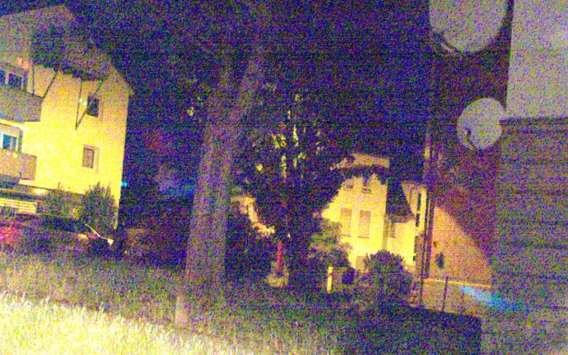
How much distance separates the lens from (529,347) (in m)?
7.01

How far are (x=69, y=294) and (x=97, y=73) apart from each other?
24.6 meters

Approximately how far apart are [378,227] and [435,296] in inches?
822

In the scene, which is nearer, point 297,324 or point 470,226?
point 297,324

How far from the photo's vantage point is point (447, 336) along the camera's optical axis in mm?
11193

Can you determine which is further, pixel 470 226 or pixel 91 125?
pixel 91 125

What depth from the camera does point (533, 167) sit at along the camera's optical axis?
288 inches

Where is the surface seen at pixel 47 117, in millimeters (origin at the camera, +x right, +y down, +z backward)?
(-11756, -2831, -33428)

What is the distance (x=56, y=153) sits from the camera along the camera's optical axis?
3395cm

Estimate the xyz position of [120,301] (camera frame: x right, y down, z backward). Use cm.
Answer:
(-262, 191, -1062)

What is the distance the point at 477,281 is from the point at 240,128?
11.2m

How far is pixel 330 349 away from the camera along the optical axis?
9219mm

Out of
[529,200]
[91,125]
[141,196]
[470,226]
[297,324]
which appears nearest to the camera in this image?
[529,200]

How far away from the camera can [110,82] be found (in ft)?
123

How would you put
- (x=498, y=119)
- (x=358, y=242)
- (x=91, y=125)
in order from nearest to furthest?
1. (x=498, y=119)
2. (x=91, y=125)
3. (x=358, y=242)

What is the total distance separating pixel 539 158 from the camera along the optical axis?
24.0 ft

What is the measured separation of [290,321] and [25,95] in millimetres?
24062

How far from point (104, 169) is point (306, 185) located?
17.1 metres

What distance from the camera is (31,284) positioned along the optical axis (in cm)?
1165

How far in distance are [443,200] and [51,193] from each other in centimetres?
2055

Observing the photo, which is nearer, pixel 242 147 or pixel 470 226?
pixel 242 147

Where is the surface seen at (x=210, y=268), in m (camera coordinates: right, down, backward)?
(-1.30, 1.56, -11.88)

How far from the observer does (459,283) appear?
2086cm
